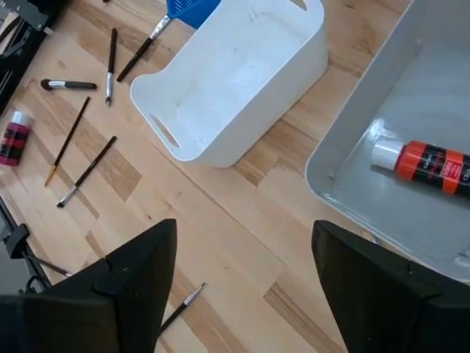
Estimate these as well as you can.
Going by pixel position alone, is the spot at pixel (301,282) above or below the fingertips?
below
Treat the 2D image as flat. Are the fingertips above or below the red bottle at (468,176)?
below
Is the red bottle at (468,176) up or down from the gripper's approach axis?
down
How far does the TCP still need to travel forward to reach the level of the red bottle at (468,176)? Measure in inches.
5.3 in
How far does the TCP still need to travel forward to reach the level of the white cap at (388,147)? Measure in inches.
7.0 in
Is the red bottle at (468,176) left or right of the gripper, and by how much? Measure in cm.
18.6 cm right
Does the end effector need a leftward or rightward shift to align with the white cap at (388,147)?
right
